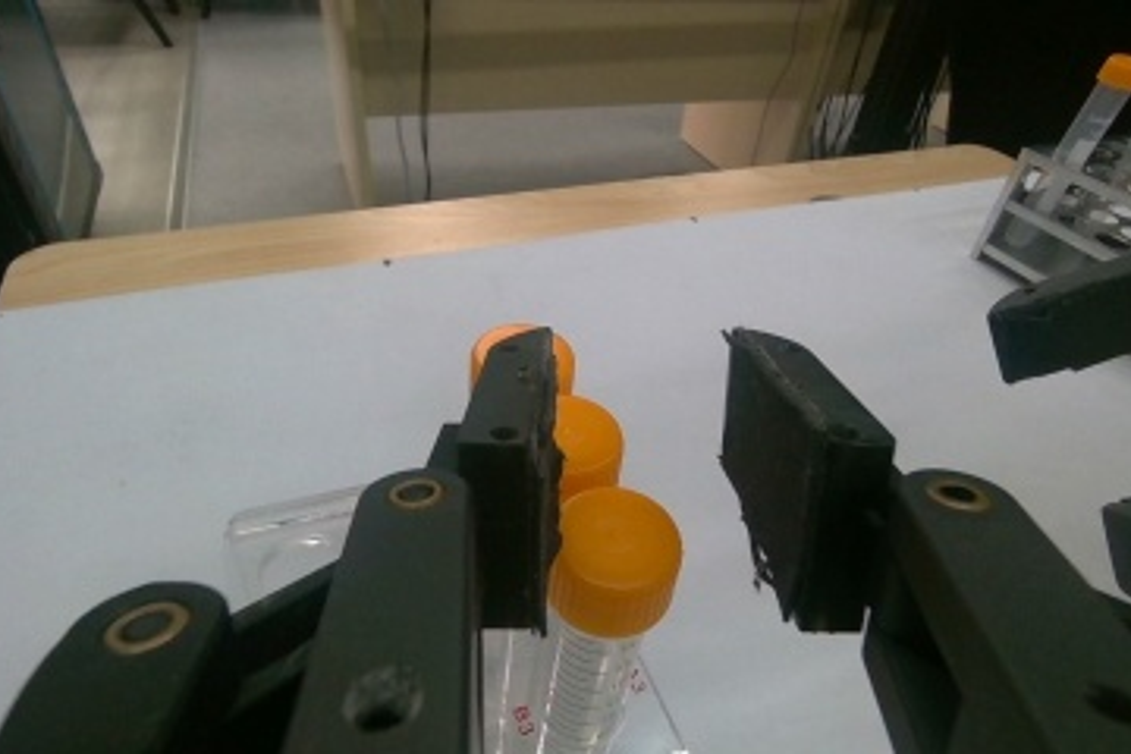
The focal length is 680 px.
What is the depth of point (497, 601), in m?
0.081
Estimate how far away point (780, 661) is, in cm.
21.9
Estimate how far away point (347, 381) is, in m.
0.303
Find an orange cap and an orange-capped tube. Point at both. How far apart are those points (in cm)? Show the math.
Orange cap: at (620, 557), depth ≈ 10.0 cm
Orange-capped tube: at (589, 431), depth ≈ 11.9 cm
Offset across the image ≈ 1.7 cm
Depth offset = 11.9 - 10.0 = 1.9 cm
Distance = √(offset across the image² + depth offset²) = √(1.7² + 1.9²) = 2.5 cm
